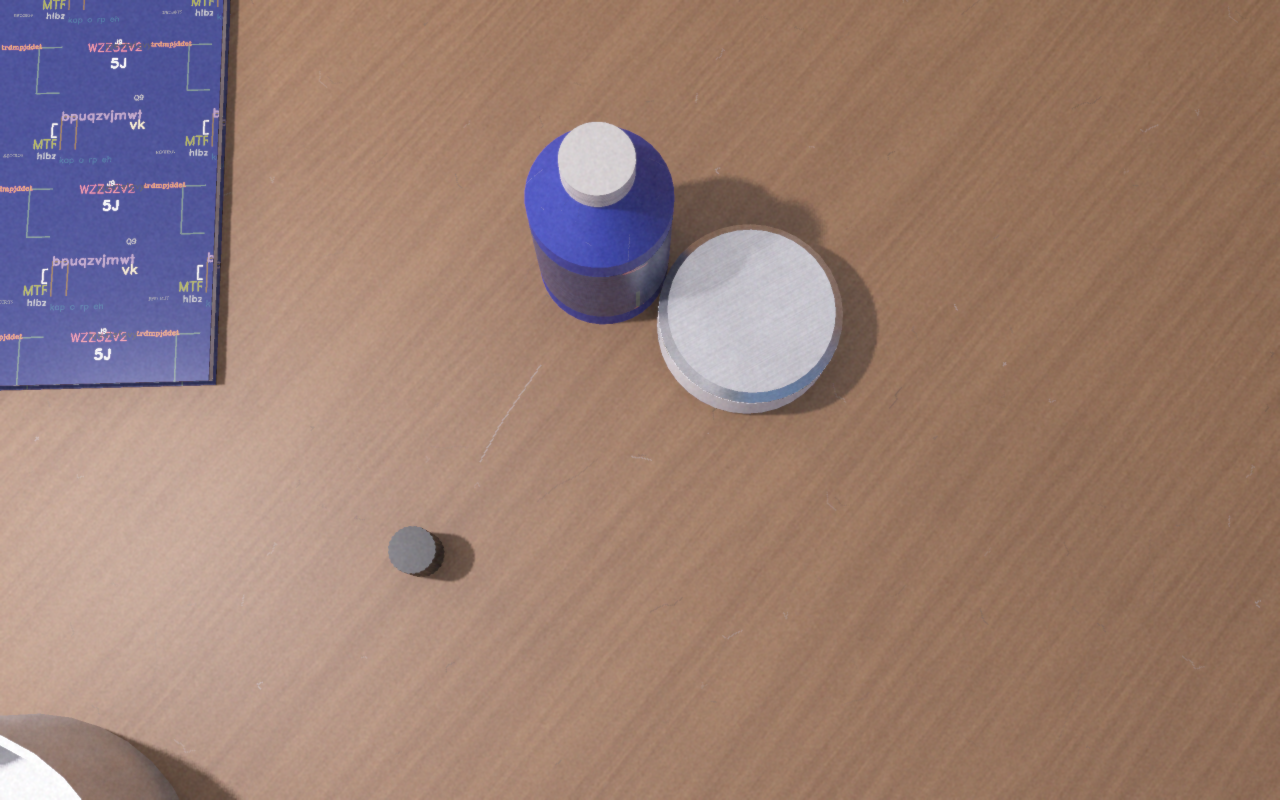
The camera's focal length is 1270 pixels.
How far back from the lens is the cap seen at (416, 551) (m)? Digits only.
0.565
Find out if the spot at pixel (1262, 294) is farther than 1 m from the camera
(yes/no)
No.
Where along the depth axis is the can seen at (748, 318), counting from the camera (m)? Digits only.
0.579
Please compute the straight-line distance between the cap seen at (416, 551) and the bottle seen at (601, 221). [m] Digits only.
0.173
